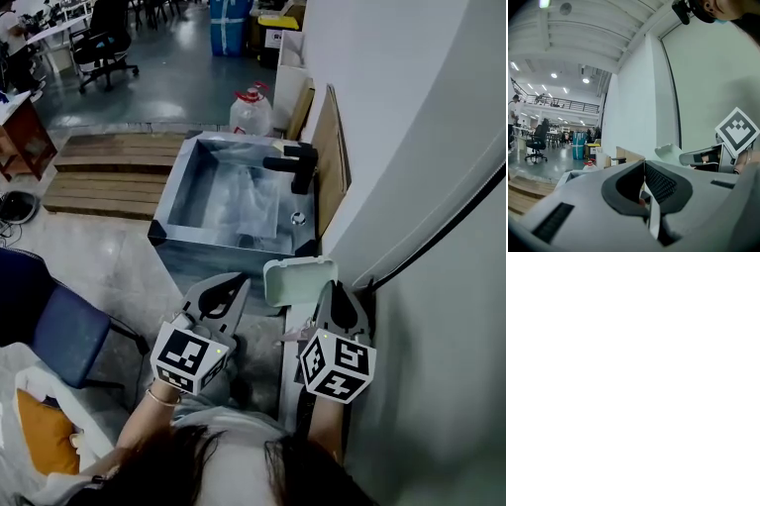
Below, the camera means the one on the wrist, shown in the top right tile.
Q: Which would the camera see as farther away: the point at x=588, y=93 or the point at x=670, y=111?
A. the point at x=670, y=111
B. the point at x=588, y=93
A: B
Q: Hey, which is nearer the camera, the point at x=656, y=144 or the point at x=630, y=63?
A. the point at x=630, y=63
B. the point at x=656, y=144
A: B
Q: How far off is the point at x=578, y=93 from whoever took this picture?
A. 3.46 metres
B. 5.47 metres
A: B
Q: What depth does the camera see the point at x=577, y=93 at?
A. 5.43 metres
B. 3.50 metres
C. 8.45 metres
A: A
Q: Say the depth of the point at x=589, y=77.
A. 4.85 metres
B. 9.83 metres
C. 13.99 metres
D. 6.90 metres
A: A
